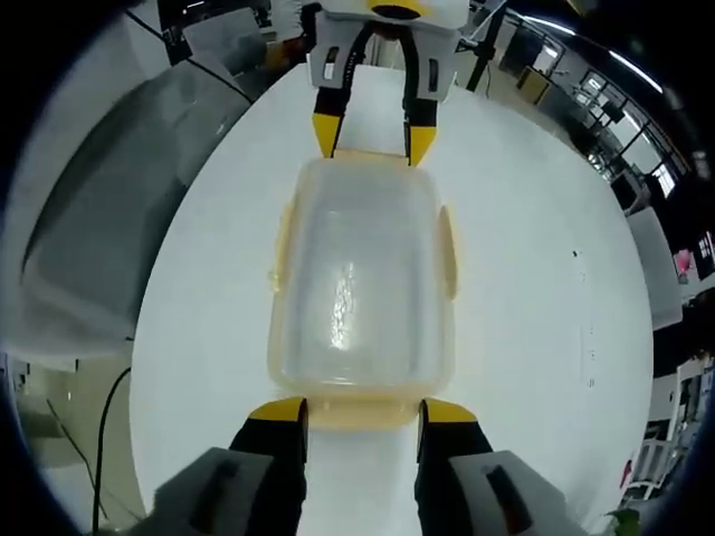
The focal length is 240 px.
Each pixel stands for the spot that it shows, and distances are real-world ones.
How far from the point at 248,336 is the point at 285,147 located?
0.24m

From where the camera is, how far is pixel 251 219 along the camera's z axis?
0.23 m

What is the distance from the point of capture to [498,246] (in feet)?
0.82

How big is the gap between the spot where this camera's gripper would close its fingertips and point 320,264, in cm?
10.0

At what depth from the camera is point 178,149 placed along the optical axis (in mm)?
229

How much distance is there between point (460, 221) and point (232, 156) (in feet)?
1.02

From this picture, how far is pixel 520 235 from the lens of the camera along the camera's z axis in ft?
0.85

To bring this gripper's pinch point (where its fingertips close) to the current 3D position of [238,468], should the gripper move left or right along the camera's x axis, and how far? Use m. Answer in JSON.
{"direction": "left", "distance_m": 0.045}

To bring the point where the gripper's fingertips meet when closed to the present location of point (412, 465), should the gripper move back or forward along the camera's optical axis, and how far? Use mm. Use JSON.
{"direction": "forward", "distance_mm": 37}

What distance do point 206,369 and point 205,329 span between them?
1.47 inches

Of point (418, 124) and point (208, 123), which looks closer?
point (418, 124)

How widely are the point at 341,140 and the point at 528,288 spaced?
313mm

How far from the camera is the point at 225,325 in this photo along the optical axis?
0.19m

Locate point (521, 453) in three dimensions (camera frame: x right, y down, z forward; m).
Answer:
(0.187, 0.196, 0.168)

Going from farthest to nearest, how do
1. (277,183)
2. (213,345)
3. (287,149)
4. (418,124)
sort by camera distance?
1. (287,149)
2. (277,183)
3. (213,345)
4. (418,124)

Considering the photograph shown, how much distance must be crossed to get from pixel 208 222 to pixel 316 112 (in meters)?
0.17

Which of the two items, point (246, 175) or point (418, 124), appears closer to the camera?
point (418, 124)

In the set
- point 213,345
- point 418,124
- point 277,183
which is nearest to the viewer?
point 418,124

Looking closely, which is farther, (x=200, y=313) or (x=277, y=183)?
(x=277, y=183)

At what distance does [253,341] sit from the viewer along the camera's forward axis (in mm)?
189

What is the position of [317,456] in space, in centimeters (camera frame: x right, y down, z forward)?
(-3.5, 14.8, 16.2)

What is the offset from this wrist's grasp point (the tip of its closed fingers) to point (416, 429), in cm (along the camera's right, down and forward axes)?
(4.0, 7.4, 4.9)

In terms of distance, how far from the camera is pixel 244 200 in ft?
0.77

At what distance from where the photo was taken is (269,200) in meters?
0.24

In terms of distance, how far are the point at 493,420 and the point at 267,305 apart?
0.25 meters

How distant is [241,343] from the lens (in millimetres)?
187

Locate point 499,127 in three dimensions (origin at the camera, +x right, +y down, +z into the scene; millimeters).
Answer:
(313, -347, 364)
